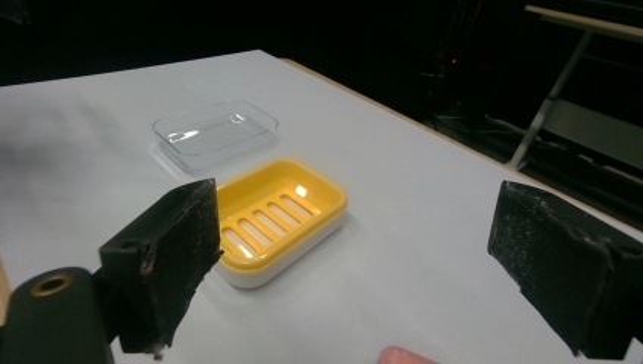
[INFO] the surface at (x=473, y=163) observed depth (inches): 18
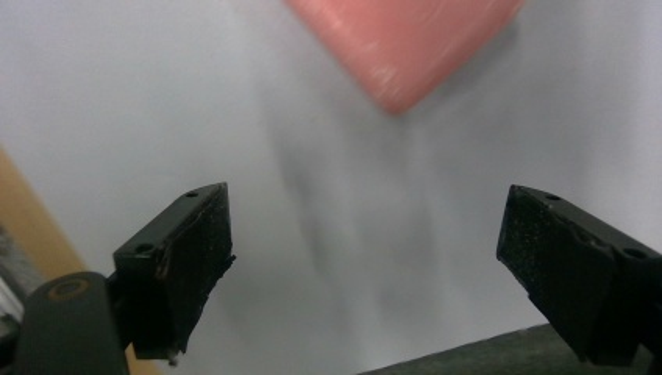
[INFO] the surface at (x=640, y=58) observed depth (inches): 5
